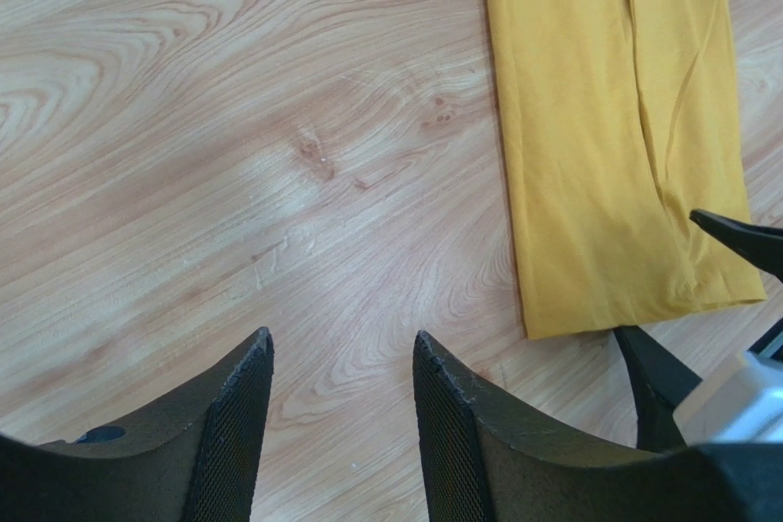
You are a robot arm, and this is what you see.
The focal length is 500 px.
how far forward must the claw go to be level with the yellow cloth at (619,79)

26.2 cm

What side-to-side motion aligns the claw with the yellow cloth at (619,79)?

19.7 cm to the right

